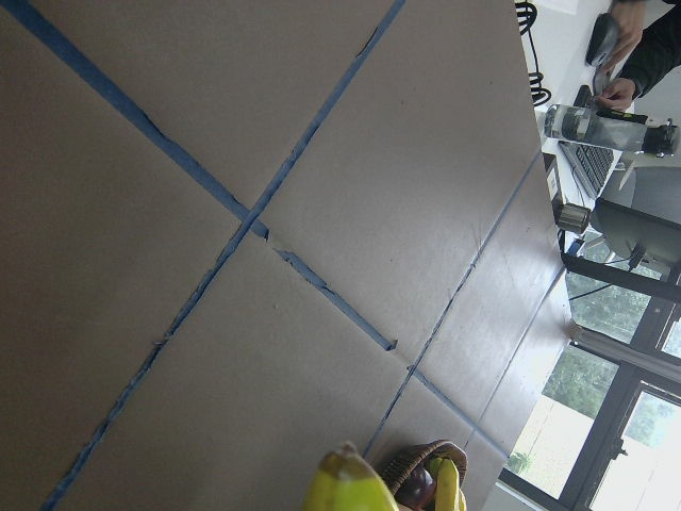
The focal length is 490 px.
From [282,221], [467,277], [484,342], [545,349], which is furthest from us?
[545,349]

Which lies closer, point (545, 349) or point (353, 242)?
point (353, 242)

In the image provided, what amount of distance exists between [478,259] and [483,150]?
0.17 meters

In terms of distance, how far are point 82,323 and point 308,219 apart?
0.629ft

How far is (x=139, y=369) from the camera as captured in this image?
13.56 inches

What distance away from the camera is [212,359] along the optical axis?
1.286ft

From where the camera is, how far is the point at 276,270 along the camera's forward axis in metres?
0.41

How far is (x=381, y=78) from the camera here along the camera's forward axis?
0.44m

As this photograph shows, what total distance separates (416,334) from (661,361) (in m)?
0.95

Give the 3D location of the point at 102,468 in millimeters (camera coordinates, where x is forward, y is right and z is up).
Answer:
(347, -168, -148)

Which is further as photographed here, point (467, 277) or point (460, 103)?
point (467, 277)

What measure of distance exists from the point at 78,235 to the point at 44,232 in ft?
0.06

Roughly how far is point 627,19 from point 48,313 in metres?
1.24

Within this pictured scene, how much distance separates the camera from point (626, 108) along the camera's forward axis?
1219 mm

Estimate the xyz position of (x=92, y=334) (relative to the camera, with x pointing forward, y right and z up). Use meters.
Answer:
(0.309, -0.155, -0.048)

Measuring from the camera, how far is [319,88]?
0.39 meters

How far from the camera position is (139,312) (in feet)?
1.08

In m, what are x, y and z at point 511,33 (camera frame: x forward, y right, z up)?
(0.581, 0.200, 0.264)

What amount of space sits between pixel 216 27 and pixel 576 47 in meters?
0.94

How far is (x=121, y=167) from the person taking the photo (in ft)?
0.95

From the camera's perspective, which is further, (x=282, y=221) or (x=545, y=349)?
(x=545, y=349)

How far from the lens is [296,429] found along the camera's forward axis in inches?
20.18

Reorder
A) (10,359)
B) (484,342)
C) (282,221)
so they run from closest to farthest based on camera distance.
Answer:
(10,359) < (282,221) < (484,342)
